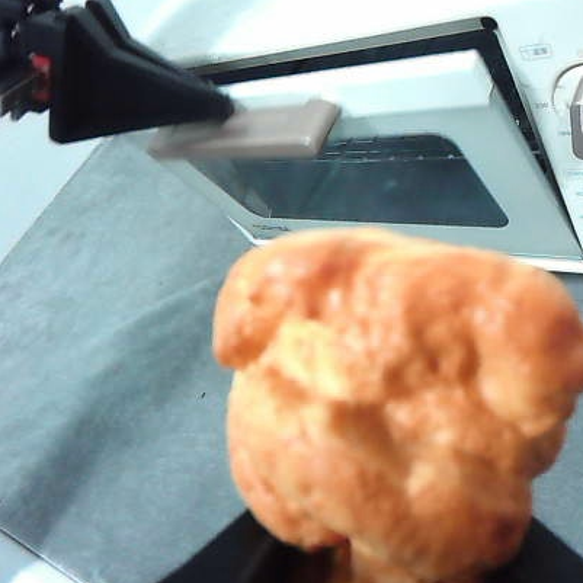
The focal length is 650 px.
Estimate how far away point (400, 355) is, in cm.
7.7
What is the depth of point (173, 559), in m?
0.45
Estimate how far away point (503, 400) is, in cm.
7.9
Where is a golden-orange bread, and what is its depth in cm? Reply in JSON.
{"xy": [413, 371], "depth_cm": 7.8}
